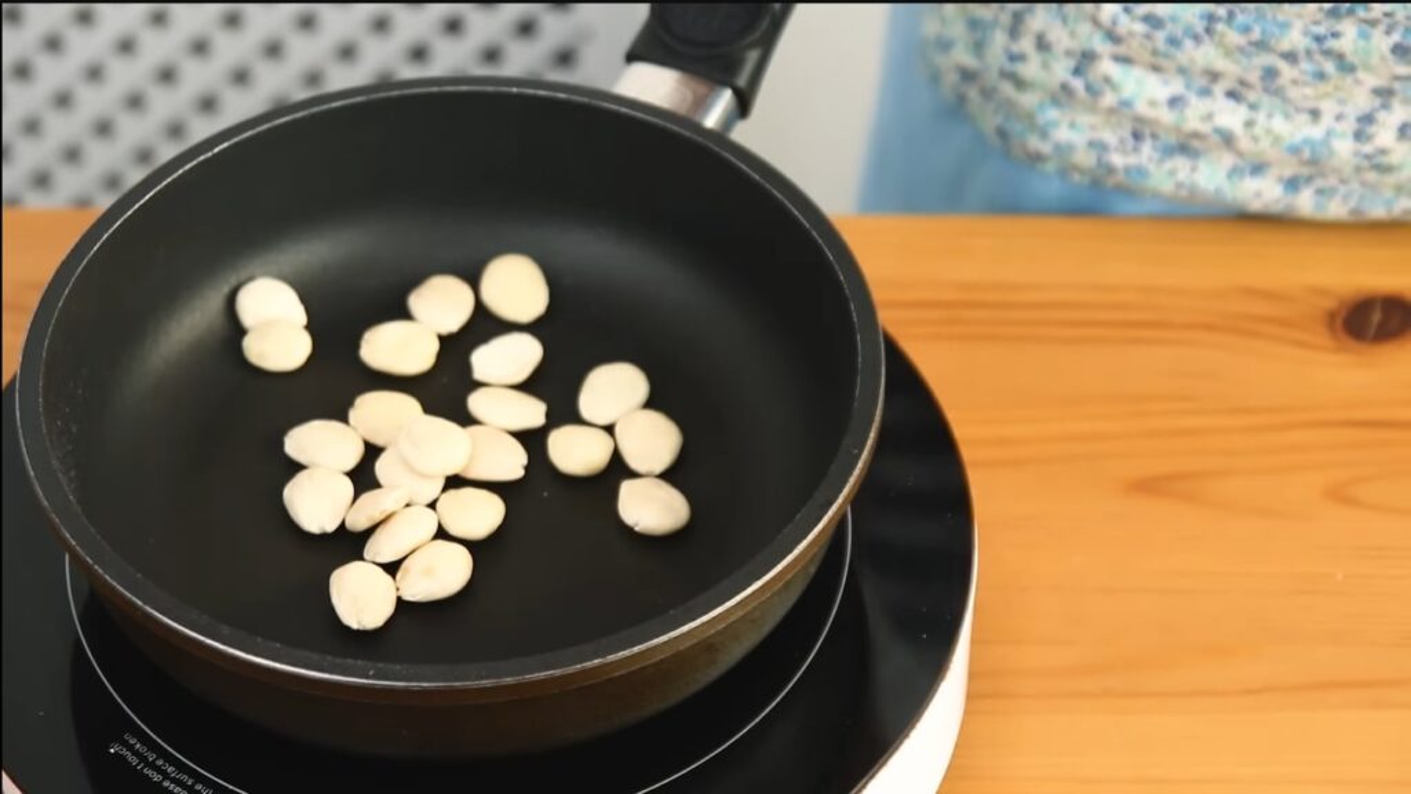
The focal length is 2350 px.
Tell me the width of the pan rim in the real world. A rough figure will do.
0.22 meters
